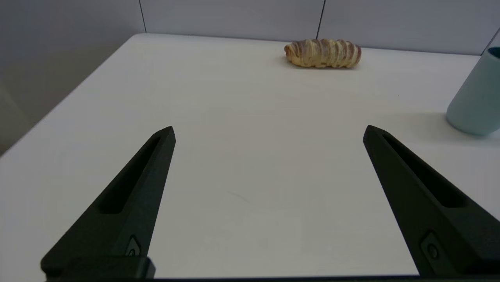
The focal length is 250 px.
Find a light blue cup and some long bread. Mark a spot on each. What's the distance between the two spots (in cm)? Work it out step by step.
Light blue cup: pixel (475, 100), depth ≈ 33.7 cm
Long bread: pixel (323, 53), depth ≈ 47.6 cm
Gap across the image ≈ 20.1 cm
Depth gap = 47.6 - 33.7 = 13.9 cm
Distance = sqrt(gap across the image^2 + depth gap^2) = sqrt(20.1^2 + 13.9^2) = 24.4 cm
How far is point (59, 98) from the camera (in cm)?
69.1
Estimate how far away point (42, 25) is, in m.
0.569
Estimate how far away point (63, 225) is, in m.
0.227
